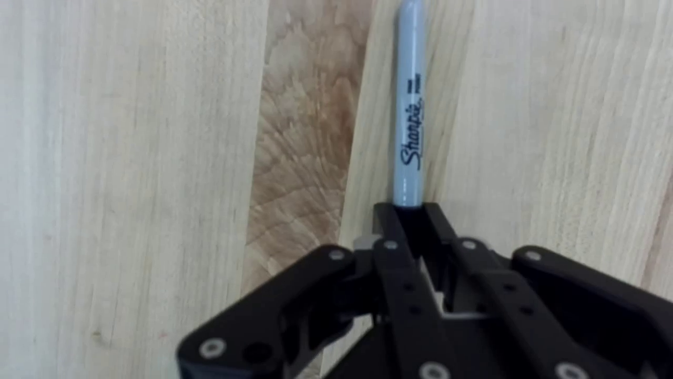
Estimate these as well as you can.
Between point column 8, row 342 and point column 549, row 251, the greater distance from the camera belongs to point column 8, row 342.
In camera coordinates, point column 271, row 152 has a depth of 0.172 m.
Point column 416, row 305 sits 0.091 m from the camera.
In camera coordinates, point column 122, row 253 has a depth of 0.179 m.
